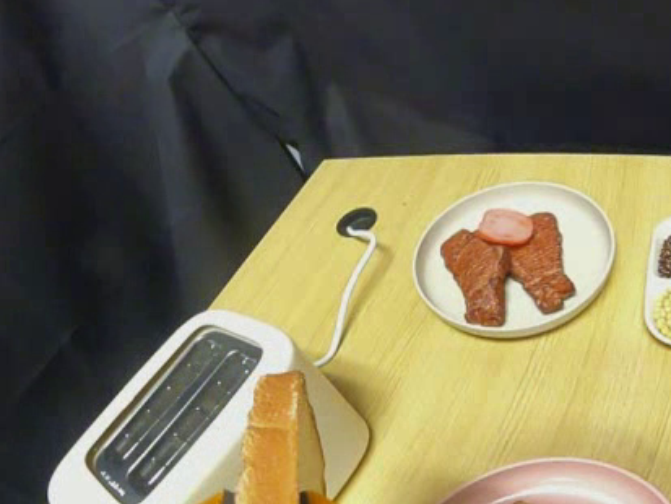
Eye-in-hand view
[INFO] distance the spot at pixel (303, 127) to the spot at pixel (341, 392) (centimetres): 79.5
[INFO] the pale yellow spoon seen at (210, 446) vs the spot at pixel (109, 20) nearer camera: Pale yellow spoon not found.
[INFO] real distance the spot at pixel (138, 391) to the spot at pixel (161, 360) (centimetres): 3.2
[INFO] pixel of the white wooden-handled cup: Not in the image.
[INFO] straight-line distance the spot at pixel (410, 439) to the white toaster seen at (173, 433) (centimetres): 20.6
